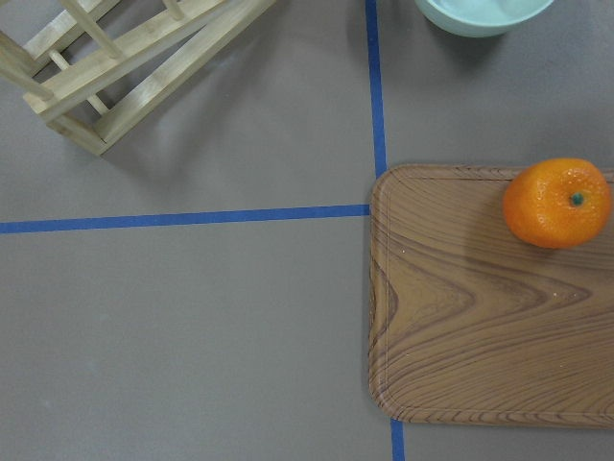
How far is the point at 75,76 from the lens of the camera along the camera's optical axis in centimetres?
31.9

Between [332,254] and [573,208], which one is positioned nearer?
[573,208]

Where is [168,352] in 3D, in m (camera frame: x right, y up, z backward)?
(-0.122, -0.105, -0.391)

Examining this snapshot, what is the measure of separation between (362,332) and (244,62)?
0.266 m

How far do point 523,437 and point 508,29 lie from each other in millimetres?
337

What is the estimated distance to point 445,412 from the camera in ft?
1.210

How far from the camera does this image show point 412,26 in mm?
410

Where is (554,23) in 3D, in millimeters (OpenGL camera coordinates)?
(225, 191, -404)

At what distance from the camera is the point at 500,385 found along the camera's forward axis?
0.369 metres

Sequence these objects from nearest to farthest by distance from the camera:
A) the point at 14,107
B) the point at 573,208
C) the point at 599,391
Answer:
the point at 573,208 < the point at 599,391 < the point at 14,107

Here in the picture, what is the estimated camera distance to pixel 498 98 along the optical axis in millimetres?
401

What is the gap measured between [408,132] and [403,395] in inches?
8.96

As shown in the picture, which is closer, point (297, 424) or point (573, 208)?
point (573, 208)

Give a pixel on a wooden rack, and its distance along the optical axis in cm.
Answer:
(126, 58), 32.9 cm

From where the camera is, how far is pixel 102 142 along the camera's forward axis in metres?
0.391

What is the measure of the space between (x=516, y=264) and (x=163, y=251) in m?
0.307

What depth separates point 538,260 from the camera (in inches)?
14.90

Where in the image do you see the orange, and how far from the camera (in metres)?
(557, 204), 0.334 metres

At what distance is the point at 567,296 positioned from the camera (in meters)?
0.375
